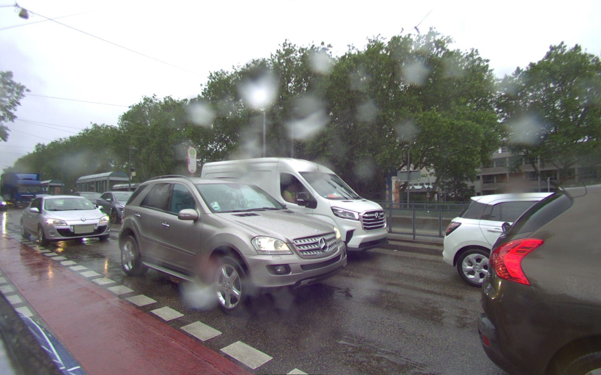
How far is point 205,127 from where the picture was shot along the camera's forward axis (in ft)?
148

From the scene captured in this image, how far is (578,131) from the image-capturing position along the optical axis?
37934mm

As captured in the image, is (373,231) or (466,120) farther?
(466,120)

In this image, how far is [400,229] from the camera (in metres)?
10.9

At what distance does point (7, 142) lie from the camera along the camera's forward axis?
3782 centimetres

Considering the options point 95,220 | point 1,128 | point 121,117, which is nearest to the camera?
point 95,220

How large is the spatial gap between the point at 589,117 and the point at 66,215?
50.9 m

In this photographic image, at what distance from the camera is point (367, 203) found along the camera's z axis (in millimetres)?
7041

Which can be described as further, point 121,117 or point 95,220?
point 121,117

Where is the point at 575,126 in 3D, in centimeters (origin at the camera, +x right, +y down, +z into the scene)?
(3384, -711, 3782)

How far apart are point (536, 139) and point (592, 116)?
575 cm

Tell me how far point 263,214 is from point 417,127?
3170 cm

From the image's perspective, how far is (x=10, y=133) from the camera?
3834cm

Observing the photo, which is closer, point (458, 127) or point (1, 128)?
point (458, 127)

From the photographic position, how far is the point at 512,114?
44429 millimetres

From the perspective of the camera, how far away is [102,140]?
243ft

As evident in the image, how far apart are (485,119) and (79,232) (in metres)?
33.7

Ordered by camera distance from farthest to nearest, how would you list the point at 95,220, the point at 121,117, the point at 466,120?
the point at 121,117 > the point at 466,120 > the point at 95,220

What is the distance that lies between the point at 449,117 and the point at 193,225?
106 feet

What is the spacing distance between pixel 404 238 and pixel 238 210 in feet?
19.2

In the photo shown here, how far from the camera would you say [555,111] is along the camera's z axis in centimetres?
4032

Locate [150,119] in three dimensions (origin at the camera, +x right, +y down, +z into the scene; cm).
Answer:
(-2811, -1250, 6028)

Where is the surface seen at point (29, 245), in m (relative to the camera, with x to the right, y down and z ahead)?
(-7.92, 1.70, 9.28)
